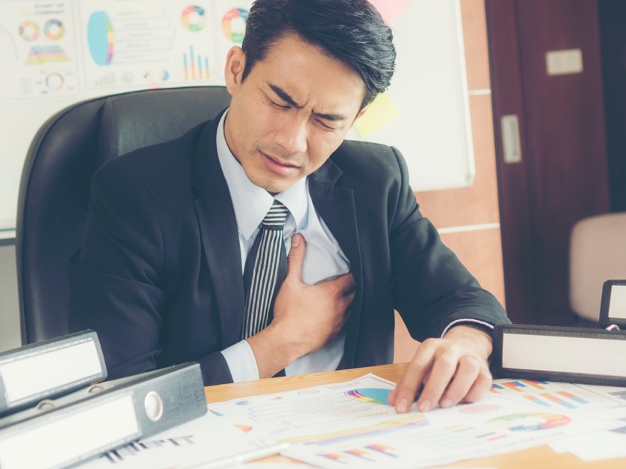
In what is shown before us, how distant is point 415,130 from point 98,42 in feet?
3.28

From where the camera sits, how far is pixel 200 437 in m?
0.78

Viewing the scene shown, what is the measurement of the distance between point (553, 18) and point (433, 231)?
2767mm

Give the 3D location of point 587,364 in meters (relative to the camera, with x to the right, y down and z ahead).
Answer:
(0.32, 0.15, 0.90)

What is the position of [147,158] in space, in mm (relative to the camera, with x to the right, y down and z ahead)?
(-286, -132, 1320)

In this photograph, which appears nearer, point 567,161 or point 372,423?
point 372,423

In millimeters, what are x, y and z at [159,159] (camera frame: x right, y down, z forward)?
(-267, -130, 1325)

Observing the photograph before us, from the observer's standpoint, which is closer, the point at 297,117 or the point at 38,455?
the point at 38,455

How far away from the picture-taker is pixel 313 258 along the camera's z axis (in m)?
1.41

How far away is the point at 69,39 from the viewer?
2.22 m

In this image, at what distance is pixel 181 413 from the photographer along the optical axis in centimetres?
81

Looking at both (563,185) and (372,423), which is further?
(563,185)

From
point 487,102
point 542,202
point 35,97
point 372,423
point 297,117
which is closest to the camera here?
point 372,423

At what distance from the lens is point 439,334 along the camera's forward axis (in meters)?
1.22

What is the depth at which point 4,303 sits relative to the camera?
230 cm

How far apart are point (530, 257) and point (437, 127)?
1692 millimetres

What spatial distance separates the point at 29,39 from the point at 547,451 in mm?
1976

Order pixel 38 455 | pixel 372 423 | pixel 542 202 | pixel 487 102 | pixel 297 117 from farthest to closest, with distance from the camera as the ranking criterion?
pixel 542 202, pixel 487 102, pixel 297 117, pixel 372 423, pixel 38 455

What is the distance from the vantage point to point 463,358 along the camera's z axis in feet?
2.86

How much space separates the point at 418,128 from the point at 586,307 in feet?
2.69

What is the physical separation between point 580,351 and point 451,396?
0.58 feet

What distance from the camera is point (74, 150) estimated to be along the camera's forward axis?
4.37 ft

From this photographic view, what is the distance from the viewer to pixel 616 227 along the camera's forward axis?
253 centimetres
